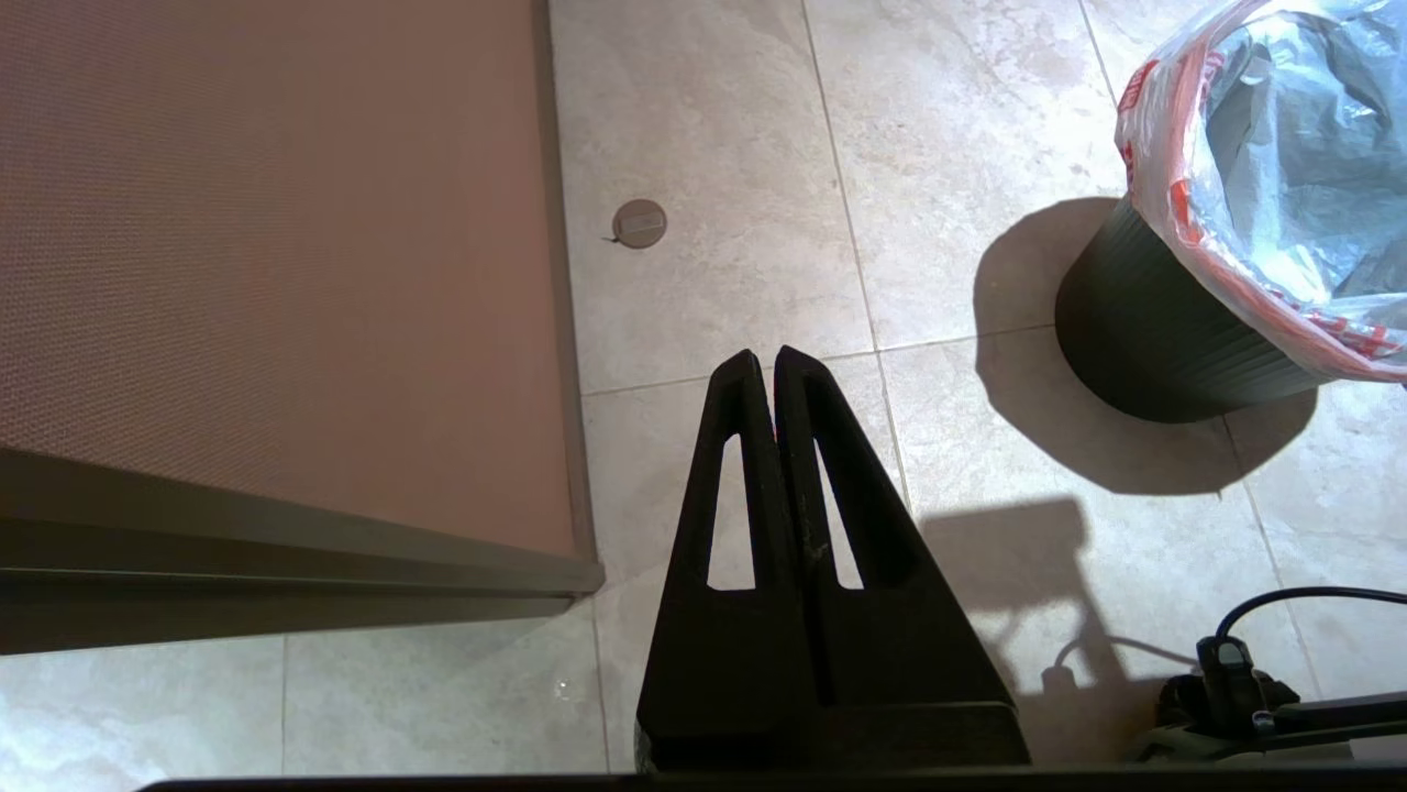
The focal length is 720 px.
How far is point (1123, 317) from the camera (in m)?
0.57
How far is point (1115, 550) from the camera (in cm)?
64.6
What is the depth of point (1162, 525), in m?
0.65
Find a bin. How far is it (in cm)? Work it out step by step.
Location: (1154, 330)
Endpoints: (1074, 263), (1232, 410)
Size in the image = √((1232 - 1074)² + (410 - 263)²) = 216 px
True size ≈ 17.7 cm
Depth = focal length × true size / size in the image = 720 × 17.7 / 216 = 59.0 cm
